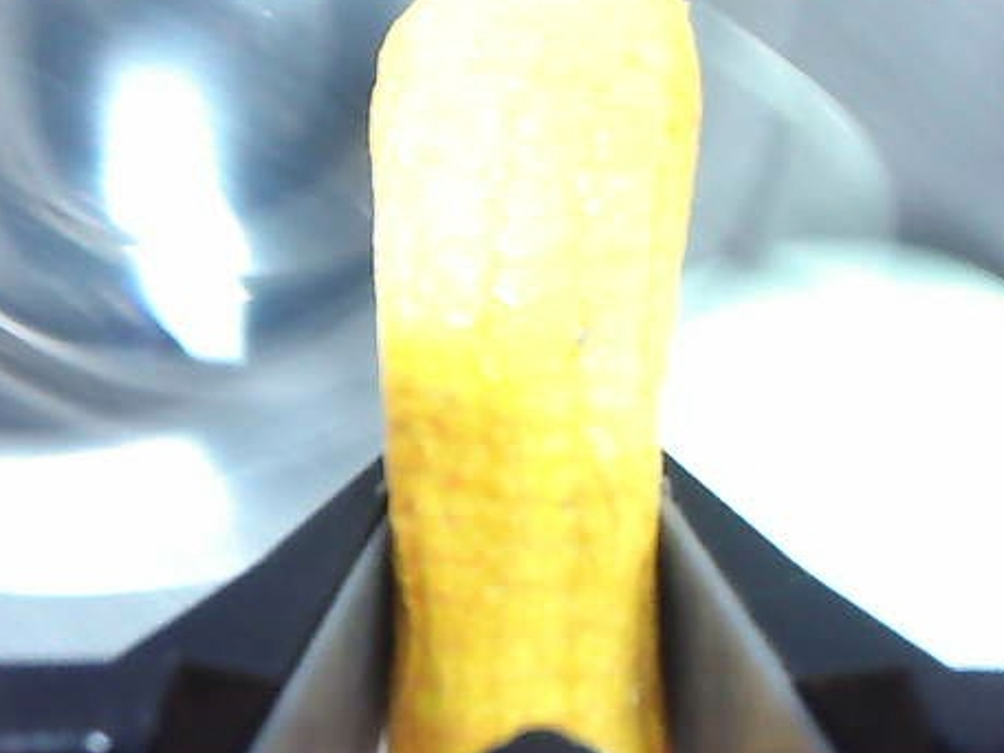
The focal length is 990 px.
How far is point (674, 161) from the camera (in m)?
0.11
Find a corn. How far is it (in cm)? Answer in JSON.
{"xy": [536, 104], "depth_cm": 10.0}
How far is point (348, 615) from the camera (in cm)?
9.4
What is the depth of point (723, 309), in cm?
29.0
